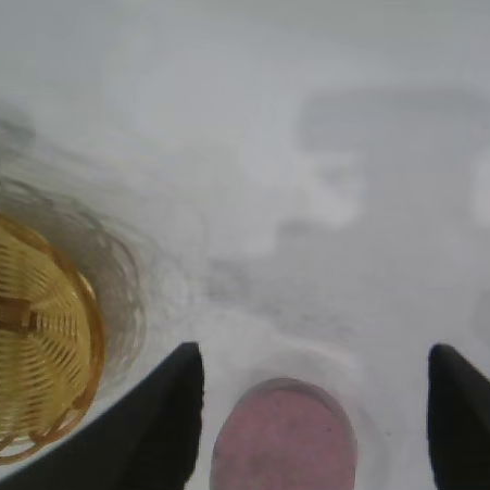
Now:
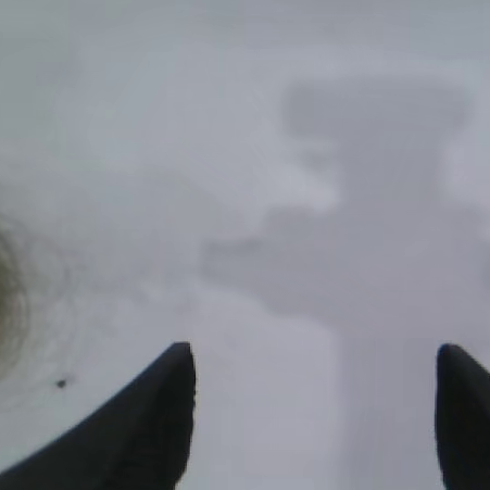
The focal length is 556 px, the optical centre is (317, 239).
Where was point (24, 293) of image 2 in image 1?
[139, 312]
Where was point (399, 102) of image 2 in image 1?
out of view
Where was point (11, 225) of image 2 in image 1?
[139, 237]
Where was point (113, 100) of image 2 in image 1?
[275, 122]
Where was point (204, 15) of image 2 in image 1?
[394, 46]
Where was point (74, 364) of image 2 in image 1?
hidden
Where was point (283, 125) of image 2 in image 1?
[458, 179]
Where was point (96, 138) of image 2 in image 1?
[248, 160]
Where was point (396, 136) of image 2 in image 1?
out of view
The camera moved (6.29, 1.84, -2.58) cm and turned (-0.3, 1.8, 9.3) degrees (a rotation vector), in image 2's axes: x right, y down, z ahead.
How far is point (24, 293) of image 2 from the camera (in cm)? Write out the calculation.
Match in image 1: (139, 312)
Lens distortion: small
With the camera's turn undone = (139, 312) rotated by (0.3, -1.8, -9.3) degrees = (134, 339)
Disparity in x = 134 − 24 = 110 px
Pixels from centre = 134 − 317 = -183 px
Depth = (focal length × move right − pixels from centre × move ahead) ÷ disparity = (556 × 6.29 − (-183) × (-2.58)) ÷ 110 = (3497.24 − 472.14) ÷ 110 = 3025.1 ÷ 110 = 27.5 cm
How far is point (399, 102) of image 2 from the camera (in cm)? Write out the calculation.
Match in image 1: out of view, so can't triangulate
Estimated depth ≈ 25.5 cm
